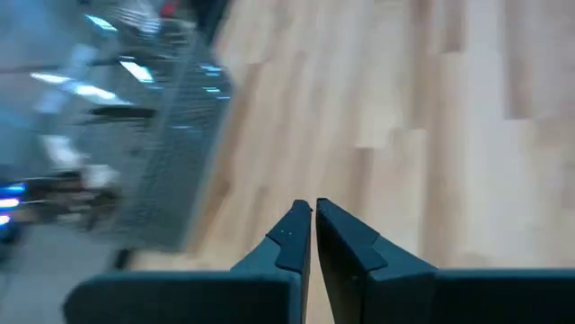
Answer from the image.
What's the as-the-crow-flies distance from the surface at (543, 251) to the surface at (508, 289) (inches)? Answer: 14.2 in
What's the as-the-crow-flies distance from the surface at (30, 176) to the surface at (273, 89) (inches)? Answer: 14.0 in
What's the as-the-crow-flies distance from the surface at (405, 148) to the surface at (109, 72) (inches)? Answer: 16.4 in
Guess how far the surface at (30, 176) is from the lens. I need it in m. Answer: 0.321 m
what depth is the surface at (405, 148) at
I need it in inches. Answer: 15.3 in
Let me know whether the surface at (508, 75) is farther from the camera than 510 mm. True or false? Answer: false
